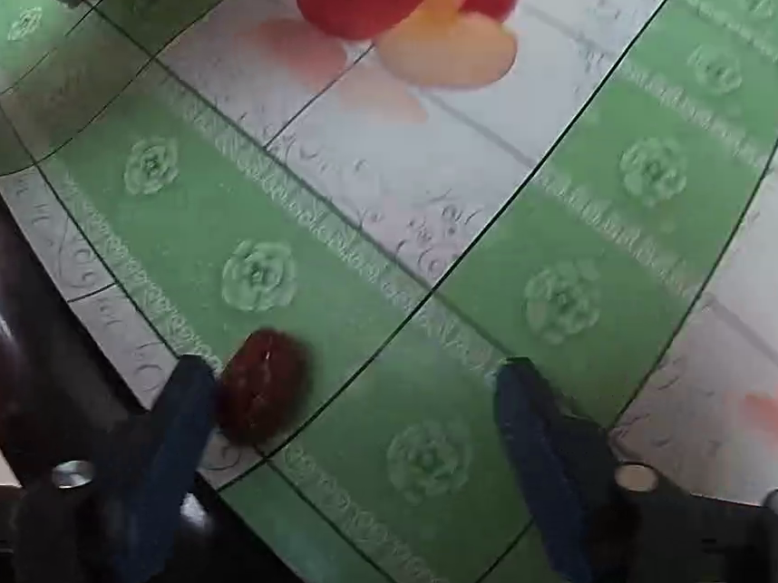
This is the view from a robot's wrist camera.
What's the distance to the dark red date from the camera position (millimetres)? Leave out the unit.
131
Wider than 10 mm? I mean the dark red date. Return a boolean.
true
